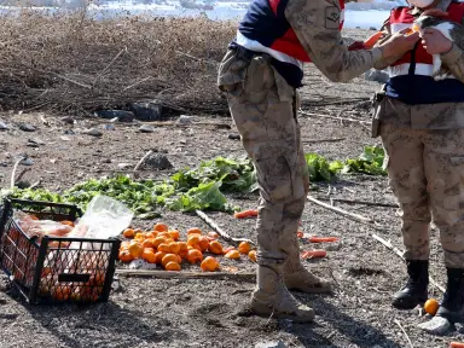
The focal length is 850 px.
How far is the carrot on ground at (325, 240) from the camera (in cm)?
645.3
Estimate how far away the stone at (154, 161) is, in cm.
904.7
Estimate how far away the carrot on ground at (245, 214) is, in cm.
708.8
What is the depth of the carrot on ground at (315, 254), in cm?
605.5
